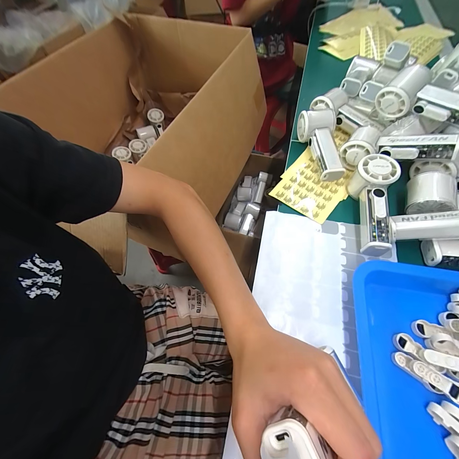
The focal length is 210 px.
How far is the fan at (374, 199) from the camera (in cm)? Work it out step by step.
Opposite edges: (378, 153), (365, 255)
Real span ≈ 15.5 cm
Span in pixels = √((378 - 365)² + (255 - 153)²) = 103 px
Distance from the camera = focal length × real span / span in pixels = 210 × 15.5 / 103 = 31.6 cm
